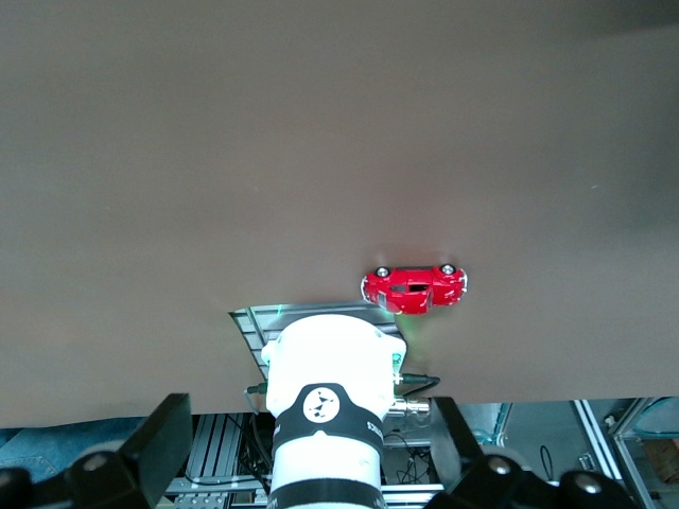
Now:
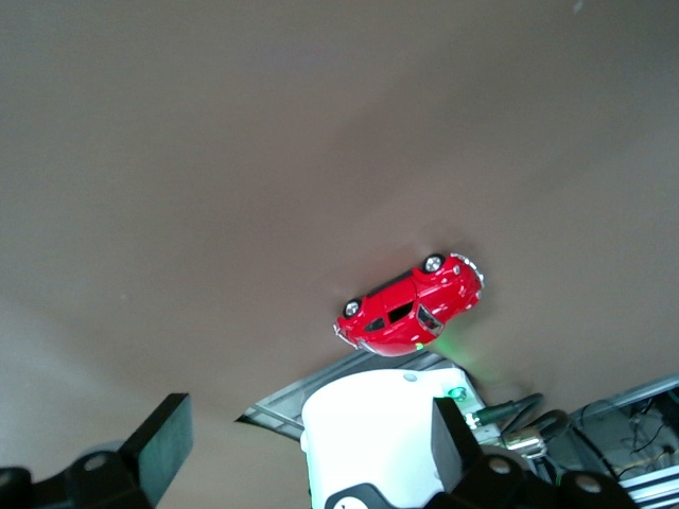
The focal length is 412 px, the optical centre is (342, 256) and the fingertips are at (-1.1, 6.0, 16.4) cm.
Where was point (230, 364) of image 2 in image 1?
[268, 270]
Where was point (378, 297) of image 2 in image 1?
[404, 273]
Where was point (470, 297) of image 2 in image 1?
[454, 299]
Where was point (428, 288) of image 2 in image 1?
[440, 282]
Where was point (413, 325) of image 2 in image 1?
[420, 299]
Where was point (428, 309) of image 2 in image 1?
[433, 294]
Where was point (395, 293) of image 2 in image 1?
[417, 275]
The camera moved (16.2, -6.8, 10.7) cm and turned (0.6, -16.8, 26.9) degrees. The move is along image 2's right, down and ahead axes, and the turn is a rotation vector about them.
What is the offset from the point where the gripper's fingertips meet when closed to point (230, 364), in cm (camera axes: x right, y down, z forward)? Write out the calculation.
In image 1: (268, 270)
Lens distortion: small
With the camera's turn undone = (268, 270) rotated by (-0.6, 16.8, -26.9) degrees = (401, 278)
Parallax in x = 401 - 230 = 171 px
Pixels from centre = 401 - 342 = 59 px
Depth = (focal length * move right - pixels from centre * move ahead) / parallax = (412 * 16.2 - 59 * 10.7) / 171 = (6674.4 - 631.3) / 171 = 6043.1 / 171 = 35.3 cm
Right of the camera = (x - centre x) * depth / focal length = (230 - 342) * 35.3 / 412 = -9.6 cm
Down from the camera = (y - centre y) * depth / focal length = (364 - 256) * 35.3 / 412 = 9.3 cm
Offset = (right, down, depth) - fingertips = (-9.6, 9.3, 35.3) - (-1.1, 6.0, 16.4) = (-8.5, 3.3, 18.9) cm
Between the fingers? no
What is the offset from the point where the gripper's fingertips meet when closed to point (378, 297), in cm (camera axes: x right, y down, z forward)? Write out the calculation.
In image 1: (404, 273)
Lens distortion: small
With the camera's turn undone = (404, 273) rotated by (-0.6, 16.8, -26.9) degrees = (535, 216)
Parallax in x = 535 - 378 = 157 px
Pixels from centre = 535 - 342 = 193 px
Depth = (focal length * move right - pixels from centre * move ahead) / parallax = (412 * 16.2 - 193 * 10.7) / 157 = (6674.4 - 2065.1) / 157 = 4609.3 / 157 = 29.4 cm
Right of the camera = (x - centre x) * depth / focal length = (378 - 342) * 29.4 / 412 = 2.6 cm
Down from the camera = (y - centre y) * depth / focal length = (297 - 256) * 29.4 / 412 = 2.9 cm
Offset = (right, down, depth) - fingertips = (2.6, 2.9, 29.4) - (-1.1, 6.0, 16.4) = (3.7, -3.1, 13.0) cm
Between the fingers? no
